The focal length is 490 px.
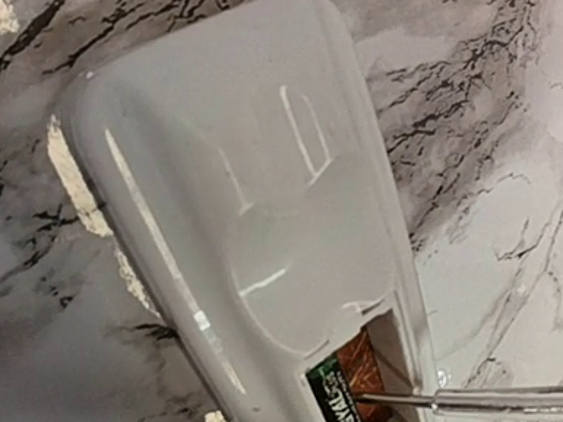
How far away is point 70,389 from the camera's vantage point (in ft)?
0.272

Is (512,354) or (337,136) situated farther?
(512,354)

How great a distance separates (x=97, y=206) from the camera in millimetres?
79

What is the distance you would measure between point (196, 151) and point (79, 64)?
27 millimetres

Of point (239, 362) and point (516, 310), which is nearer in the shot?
point (239, 362)

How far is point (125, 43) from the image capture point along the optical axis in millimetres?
76

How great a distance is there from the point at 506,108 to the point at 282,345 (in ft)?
0.326

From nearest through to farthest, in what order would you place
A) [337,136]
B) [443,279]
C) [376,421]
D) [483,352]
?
[337,136] → [376,421] → [443,279] → [483,352]

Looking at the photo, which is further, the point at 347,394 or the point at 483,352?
the point at 483,352

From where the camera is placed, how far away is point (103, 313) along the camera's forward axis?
8.4cm

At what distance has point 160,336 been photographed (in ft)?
0.297

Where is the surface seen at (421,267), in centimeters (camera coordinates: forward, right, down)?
(12.6, 3.7, 1.5)

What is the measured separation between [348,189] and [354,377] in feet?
0.147

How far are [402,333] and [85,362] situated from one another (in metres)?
0.062

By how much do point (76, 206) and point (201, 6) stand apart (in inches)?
1.61

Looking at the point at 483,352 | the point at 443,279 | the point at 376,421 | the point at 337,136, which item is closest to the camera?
the point at 337,136

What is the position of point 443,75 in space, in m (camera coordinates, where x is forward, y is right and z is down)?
(0.116, 0.041, -0.034)

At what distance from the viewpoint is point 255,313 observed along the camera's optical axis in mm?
76

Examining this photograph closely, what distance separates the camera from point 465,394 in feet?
0.315

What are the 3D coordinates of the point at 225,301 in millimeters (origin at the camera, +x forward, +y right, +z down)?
(74, -8, 14)

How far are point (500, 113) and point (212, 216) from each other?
10.0cm

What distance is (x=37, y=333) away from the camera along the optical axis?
78mm

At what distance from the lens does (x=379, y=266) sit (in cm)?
8.7
